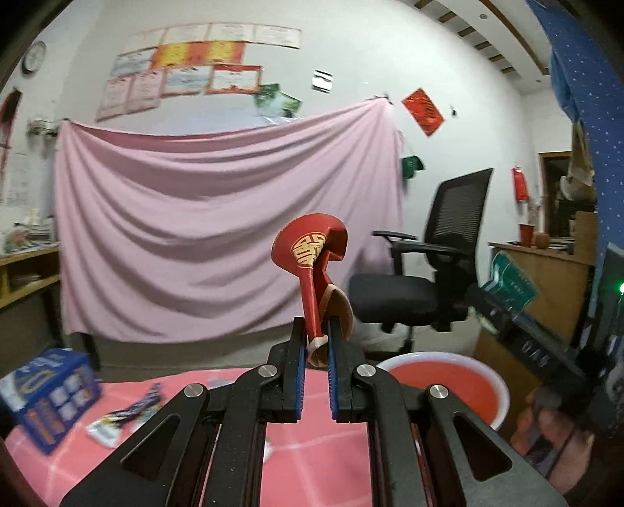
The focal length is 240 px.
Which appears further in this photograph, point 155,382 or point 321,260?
point 155,382

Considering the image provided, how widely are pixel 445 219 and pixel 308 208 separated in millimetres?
634

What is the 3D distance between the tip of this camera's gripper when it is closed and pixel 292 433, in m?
0.22

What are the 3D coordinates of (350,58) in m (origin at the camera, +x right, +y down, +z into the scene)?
(0.236, -1.291, 1.085)

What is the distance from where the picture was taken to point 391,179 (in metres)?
1.20

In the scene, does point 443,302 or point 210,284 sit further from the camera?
point 210,284

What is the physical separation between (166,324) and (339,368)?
43.14 inches

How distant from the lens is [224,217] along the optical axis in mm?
974

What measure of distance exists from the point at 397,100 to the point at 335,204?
90.0 centimetres

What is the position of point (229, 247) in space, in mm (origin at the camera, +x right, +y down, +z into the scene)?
(-366, -68, 995)

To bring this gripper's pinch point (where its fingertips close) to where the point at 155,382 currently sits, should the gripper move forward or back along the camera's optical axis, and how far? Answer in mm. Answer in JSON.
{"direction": "forward", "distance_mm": 179}

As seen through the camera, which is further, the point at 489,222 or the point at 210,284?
the point at 489,222

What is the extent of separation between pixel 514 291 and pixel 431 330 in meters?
1.57

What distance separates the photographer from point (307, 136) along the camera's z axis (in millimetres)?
1050

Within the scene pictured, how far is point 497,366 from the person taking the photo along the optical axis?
615 mm

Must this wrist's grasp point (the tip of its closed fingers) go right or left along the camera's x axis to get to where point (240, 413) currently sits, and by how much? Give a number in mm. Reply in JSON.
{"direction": "left", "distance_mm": 21}

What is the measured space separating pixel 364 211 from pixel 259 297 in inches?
26.37

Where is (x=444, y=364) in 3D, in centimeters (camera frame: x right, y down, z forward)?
(28.0, 21.6, 42.4)

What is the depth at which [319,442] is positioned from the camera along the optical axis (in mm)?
230

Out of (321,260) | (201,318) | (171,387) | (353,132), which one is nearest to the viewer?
(321,260)

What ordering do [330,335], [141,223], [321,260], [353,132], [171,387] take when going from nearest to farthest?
[330,335]
[321,260]
[171,387]
[141,223]
[353,132]

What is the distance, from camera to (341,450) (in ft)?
0.70

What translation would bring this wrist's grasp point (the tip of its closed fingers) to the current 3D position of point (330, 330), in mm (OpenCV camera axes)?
(8, -5, -27)

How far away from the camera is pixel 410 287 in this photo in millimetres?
870

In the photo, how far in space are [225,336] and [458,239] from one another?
3.509ft

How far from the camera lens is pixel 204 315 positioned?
0.99m

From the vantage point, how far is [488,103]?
1.58m
